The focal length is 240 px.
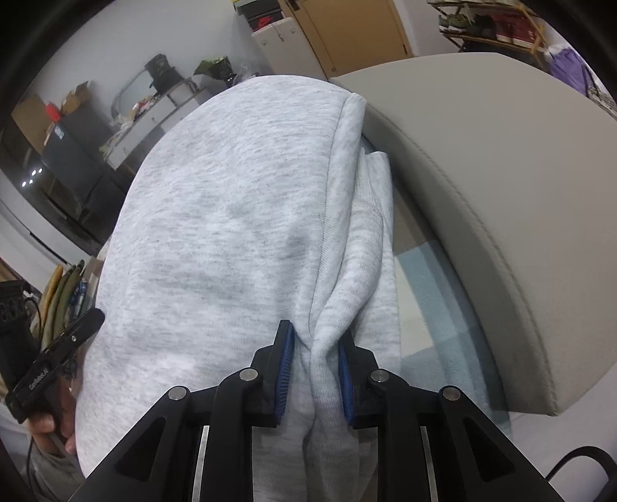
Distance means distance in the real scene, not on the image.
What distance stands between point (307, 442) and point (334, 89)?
0.245 meters

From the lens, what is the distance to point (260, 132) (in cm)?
15.3

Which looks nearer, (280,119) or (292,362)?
(292,362)

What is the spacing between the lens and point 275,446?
0.085m

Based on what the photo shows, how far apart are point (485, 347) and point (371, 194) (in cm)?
11.6

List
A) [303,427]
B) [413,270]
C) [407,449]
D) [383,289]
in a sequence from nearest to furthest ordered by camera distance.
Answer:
1. [407,449]
2. [303,427]
3. [383,289]
4. [413,270]

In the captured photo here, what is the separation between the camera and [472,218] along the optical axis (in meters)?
0.098

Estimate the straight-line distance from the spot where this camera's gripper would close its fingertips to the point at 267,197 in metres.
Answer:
0.082

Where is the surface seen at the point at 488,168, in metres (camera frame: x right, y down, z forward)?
(0.104, -0.059, 0.106)

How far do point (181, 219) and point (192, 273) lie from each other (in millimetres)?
43

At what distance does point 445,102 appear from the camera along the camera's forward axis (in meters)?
0.157

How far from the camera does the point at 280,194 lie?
0.435 ft

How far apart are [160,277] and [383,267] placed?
0.133 metres

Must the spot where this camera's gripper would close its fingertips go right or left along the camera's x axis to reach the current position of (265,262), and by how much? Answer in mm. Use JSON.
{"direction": "left", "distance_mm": 28}

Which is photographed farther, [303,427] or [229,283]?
[229,283]

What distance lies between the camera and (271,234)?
0.128 meters

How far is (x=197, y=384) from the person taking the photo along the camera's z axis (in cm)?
10.4

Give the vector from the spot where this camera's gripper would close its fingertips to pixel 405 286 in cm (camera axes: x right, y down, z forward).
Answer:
(5.5, -2.4, 1.2)

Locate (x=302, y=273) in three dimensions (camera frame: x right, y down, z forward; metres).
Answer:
(-0.007, 0.004, 0.121)

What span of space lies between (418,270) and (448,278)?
0.020 meters

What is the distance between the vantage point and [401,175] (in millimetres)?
176

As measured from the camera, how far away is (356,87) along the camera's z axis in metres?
0.237

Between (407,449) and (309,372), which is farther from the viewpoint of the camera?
(309,372)

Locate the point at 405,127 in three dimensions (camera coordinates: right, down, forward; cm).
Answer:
(7.1, -10.9, 15.4)

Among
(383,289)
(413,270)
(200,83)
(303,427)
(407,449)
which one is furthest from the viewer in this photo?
(200,83)

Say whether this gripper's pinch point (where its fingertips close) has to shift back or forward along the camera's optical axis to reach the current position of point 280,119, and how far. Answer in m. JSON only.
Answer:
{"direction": "forward", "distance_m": 0.025}

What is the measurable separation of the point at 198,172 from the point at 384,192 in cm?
13.7
